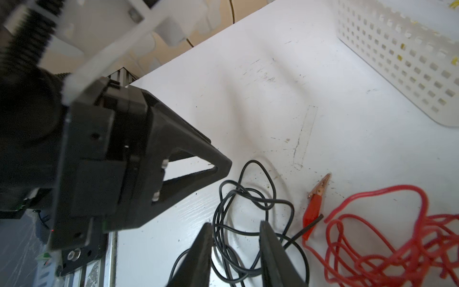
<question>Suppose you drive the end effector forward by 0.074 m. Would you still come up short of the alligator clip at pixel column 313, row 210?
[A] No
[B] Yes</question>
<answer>A</answer>
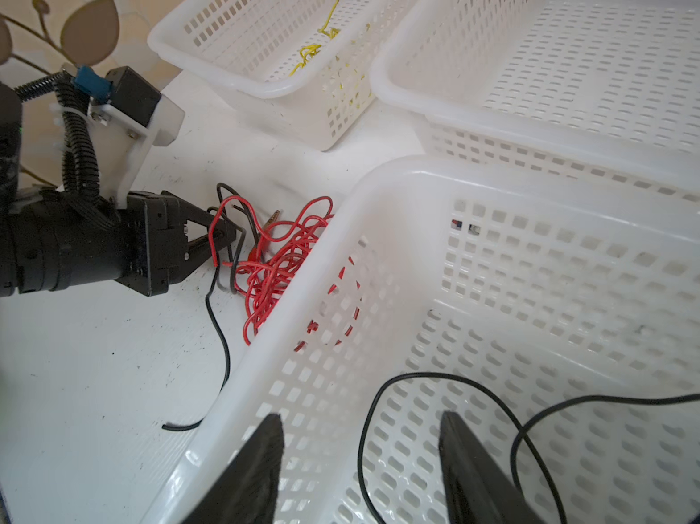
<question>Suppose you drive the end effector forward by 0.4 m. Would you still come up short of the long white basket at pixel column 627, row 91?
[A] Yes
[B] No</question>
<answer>B</answer>
